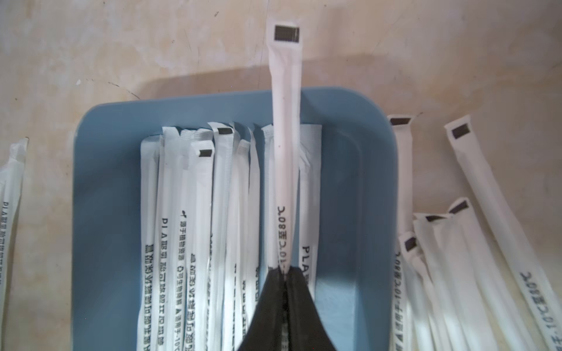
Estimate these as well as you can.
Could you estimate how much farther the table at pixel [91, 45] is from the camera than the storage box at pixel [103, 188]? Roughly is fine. Just about 0.04 metres.
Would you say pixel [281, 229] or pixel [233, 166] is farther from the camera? Pixel [233, 166], I'd say.
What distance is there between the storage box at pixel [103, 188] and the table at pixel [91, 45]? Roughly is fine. Looks like 0.14 metres.
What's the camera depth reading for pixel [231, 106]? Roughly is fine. 0.11 metres from the camera.
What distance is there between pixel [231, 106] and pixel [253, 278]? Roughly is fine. I get 0.10 metres.
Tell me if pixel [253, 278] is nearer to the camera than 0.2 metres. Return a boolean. true
